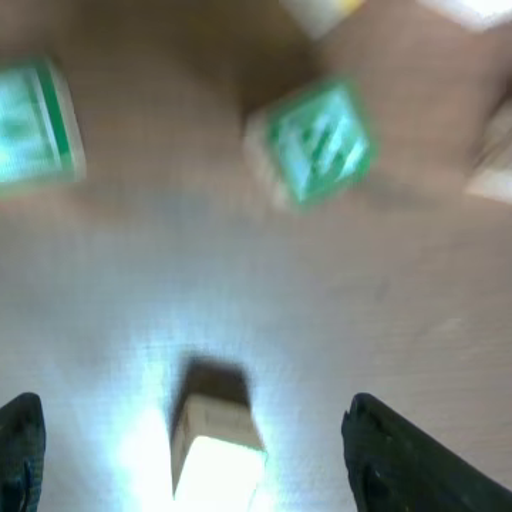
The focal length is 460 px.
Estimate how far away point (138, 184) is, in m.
0.178
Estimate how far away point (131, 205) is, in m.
0.180
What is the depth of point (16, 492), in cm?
8.3
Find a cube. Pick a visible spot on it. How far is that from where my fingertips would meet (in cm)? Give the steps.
Where the fingertips would meet: at (186, 420), depth ~ 9.5 cm
Cube: at (12, 100), depth ~ 14.0 cm
Ahead = object depth - fingertip depth = 14.0 - 9.5 = 4.5 cm
Right of the fingertips ~ -5.4 cm
Down from the fingertips ~ -8.1 cm
Distance = sqrt(ahead**2 + right**2 + down**2) = sqrt(4.5**2 + (-5.4)**2 + (-8.1)**2) = 10.7 cm
